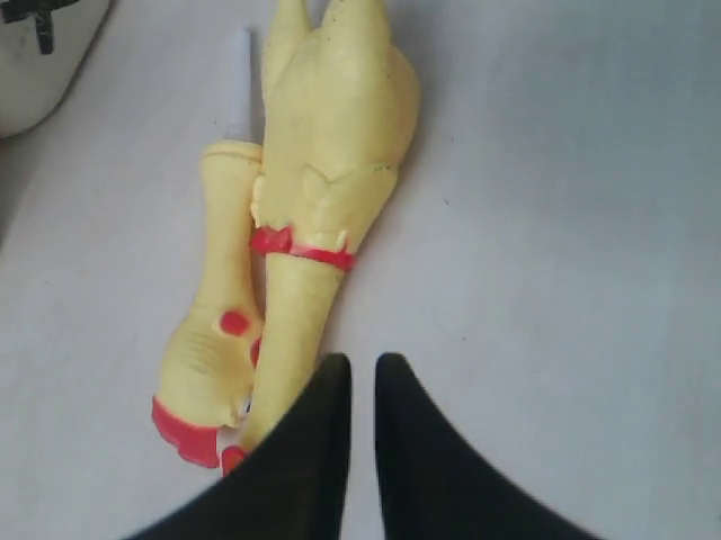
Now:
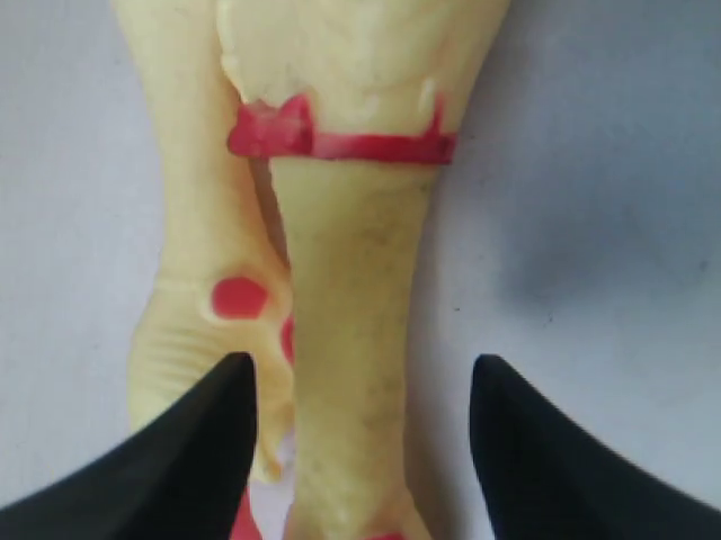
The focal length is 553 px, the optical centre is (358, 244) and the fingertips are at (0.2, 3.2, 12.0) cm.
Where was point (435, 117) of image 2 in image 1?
[344, 246]
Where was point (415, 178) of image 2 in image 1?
[331, 268]
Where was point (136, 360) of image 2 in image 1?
[173, 347]
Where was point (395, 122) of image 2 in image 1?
[327, 245]
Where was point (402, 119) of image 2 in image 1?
[330, 244]
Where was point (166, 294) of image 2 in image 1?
[196, 315]
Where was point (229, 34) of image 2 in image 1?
[257, 194]
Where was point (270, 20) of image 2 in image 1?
[281, 193]
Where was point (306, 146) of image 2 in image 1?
[287, 250]
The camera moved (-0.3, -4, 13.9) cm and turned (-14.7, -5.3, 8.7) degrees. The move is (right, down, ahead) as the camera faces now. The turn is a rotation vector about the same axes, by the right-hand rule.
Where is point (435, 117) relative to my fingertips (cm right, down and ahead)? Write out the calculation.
Match in image 1: (344, 246)
Lens distortion: small
With the camera's turn undone = (344, 246) rotated by (14.7, 5.3, -8.7) degrees = (385, 100)
Disparity in x = 385 - 435 = -50 px
Pixels from centre = 385 - 358 = 27 px
Depth = (focal length · move right - pixels from centre · move ahead) / disparity = (553 · (-0.3) - 27 · 13.9) / (-50) = (-165.9 - 375.3) / (-50) = -541.2 / (-50) = 10.8 cm
Right of the camera = (x - centre x) · depth / focal length = (435 - 358) · 10.8 / 553 = 1.5 cm
Down from the camera = (y - centre y) · depth / focal length = (117 - 244) · 10.8 / 553 = -2.5 cm
Offset = (right, down, depth) - fingertips = (1.5, -2.5, 10.8) - (0.2, 3.2, 12.0) = (1.3, -5.7, -1.2) cm
Between the fingers? no
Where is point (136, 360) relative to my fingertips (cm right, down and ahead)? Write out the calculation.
Match in image 1: (173, 347)
Lens distortion: small
With the camera's turn undone = (173, 347) rotated by (14.7, 5.3, -8.7) degrees = (238, 225)
Disparity in y = 225 - 360 = -135 px
Pixels from centre = 225 - 244 = -19 px
Depth = (focal length · move down - pixels from centre · move ahead) / disparity = (553 · (-4) - (-19) · 13.9) / (-135) = (-2212 - (-264.1)) / (-135) = -1947.9 / (-135) = 14.4 cm
Right of the camera = (x - centre x) · depth / focal length = (136 - 358) · 14.4 / 553 = -5.8 cm
Down from the camera = (y - centre y) · depth / focal length = (360 - 244) · 14.4 / 553 = 3.0 cm
Offset = (right, down, depth) - fingertips = (-5.8, 3.0, 14.4) - (0.2, 3.2, 12.0) = (-6.0, -0.2, 2.4) cm
Between the fingers? no
